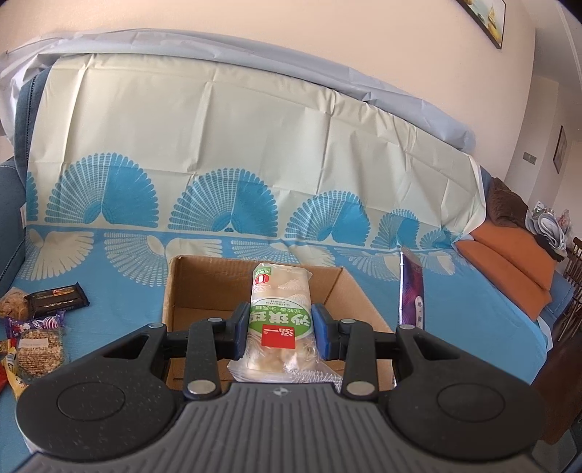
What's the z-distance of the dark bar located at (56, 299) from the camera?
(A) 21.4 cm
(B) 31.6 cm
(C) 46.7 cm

B

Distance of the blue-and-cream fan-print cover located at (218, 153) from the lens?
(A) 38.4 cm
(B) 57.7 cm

B

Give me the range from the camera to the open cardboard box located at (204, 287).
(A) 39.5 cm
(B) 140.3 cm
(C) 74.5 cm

A

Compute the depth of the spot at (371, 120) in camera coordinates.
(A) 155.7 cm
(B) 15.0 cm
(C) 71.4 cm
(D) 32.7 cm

C

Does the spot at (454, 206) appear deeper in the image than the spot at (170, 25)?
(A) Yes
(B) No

A

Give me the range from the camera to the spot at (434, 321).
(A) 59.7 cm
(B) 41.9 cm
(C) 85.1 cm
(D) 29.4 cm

A

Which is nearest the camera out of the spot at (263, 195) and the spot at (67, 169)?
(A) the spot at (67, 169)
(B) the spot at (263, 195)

A

